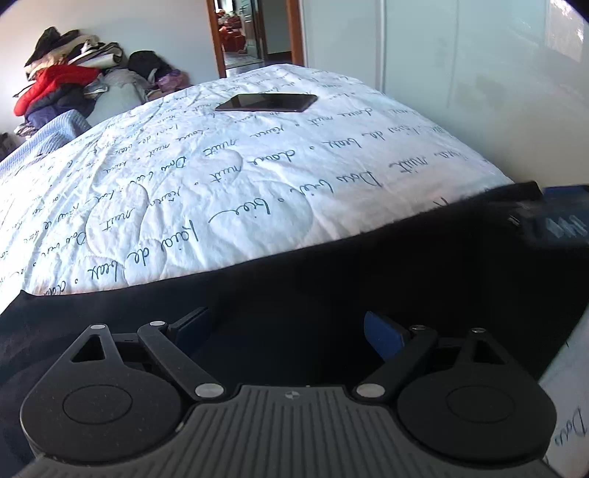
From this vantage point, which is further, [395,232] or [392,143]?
[392,143]

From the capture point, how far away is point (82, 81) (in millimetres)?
1222

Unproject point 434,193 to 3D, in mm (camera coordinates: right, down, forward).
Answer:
(123, -45, 210)

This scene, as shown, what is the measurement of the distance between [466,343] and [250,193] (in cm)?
20.2

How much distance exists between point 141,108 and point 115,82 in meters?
1.58

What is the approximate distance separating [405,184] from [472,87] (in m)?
0.49

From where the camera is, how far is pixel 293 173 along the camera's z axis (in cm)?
24.8

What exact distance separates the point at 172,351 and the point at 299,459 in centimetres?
5.3

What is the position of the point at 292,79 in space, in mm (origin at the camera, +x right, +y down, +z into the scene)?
(4, -330, 473)

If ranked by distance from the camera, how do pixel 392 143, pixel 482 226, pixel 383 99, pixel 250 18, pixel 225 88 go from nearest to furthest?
pixel 482 226 → pixel 392 143 → pixel 383 99 → pixel 225 88 → pixel 250 18

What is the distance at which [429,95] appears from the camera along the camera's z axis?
0.59 m

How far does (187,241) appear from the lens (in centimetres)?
20.8

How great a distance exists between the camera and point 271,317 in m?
0.15

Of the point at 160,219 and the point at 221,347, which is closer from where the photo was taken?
the point at 221,347

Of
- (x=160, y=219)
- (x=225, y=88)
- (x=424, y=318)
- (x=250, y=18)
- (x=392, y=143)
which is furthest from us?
(x=250, y=18)

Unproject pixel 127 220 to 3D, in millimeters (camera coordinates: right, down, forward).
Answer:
(-162, -25, 237)

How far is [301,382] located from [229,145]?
0.27m

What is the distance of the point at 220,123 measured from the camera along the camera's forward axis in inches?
14.08

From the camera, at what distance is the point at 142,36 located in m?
1.54

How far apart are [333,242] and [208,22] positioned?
254.5 centimetres

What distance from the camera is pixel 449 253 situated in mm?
169

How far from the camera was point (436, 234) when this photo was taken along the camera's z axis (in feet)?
0.59

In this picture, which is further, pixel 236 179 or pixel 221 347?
pixel 236 179
